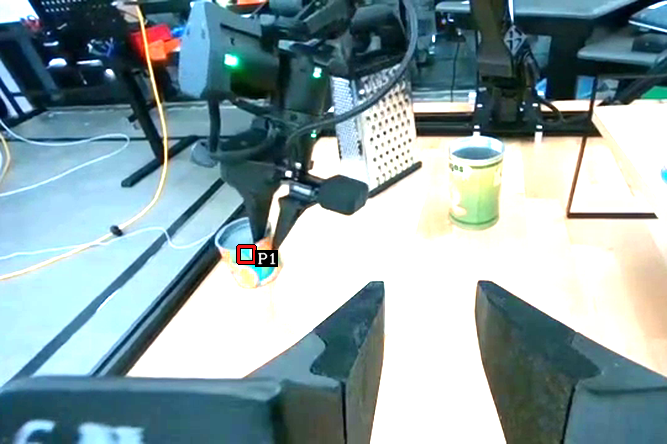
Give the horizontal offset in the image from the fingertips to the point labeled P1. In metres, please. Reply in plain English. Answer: Compared with the fingertips, the point labeled P1 sits off to the side by 0.170 m left.
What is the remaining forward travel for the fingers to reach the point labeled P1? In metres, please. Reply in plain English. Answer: The forward distance from the fingertips along the gripper's axis to the point labeled P1 is 0.303 m.
